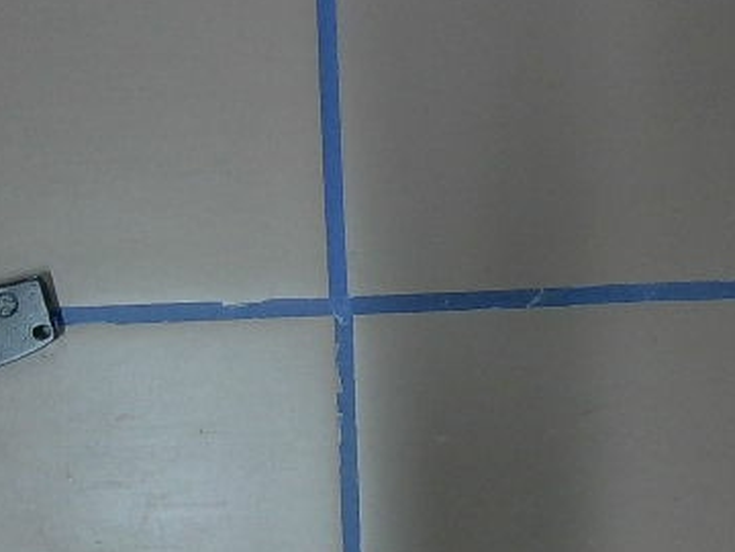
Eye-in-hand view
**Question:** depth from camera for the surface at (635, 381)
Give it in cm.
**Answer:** roughly 51.0 cm

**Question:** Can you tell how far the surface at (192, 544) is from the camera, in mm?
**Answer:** roughly 509 mm

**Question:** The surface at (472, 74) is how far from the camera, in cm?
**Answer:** roughly 50.4 cm

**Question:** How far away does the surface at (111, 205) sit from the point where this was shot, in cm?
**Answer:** roughly 50.3 cm

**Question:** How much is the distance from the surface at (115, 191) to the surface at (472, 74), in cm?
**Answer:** roughly 19.7 cm

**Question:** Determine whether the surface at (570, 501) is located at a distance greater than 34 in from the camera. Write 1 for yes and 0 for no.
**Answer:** 0

